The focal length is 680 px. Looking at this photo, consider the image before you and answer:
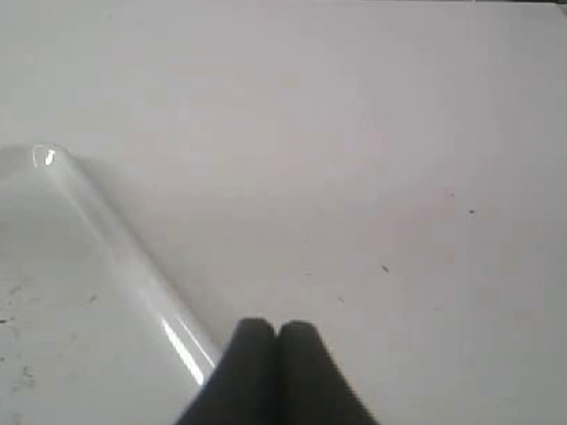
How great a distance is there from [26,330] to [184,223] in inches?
4.22

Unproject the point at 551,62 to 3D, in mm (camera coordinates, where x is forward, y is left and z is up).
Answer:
(578, -226, 126)

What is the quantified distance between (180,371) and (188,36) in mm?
379

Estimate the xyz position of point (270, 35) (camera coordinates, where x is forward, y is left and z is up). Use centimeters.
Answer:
(61.4, 1.2, 16.1)

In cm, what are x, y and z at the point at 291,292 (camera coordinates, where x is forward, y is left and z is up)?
(35.3, -0.4, -4.1)

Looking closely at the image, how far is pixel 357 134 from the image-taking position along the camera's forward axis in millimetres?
478

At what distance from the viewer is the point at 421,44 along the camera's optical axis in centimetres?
60.2

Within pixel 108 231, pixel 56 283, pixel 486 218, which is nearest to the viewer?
pixel 56 283

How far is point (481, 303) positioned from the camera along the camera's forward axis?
13.82 inches

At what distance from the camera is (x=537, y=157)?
461 millimetres

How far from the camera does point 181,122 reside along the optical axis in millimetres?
487

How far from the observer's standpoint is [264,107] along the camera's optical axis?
50.8 cm

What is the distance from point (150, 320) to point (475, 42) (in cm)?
41.8

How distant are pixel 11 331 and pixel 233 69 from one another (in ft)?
0.990

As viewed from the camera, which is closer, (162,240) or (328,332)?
(328,332)

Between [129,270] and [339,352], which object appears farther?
[129,270]

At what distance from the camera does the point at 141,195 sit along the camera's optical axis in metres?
0.416

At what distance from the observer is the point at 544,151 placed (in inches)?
18.36

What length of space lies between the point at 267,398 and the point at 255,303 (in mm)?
256

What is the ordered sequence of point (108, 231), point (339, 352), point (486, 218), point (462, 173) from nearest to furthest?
point (339, 352), point (108, 231), point (486, 218), point (462, 173)

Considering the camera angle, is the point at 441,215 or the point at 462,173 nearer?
the point at 441,215

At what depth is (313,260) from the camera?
373 mm

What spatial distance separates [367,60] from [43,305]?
0.350 meters
